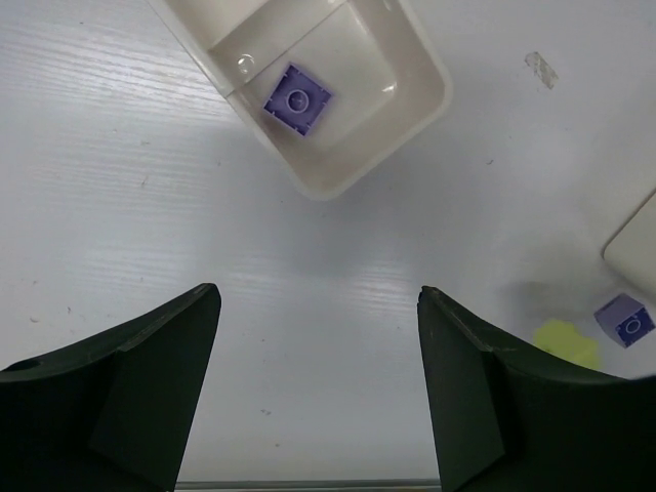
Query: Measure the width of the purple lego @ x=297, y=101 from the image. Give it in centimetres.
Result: 2.9 cm.
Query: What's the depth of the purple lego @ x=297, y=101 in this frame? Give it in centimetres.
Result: 24.0 cm.
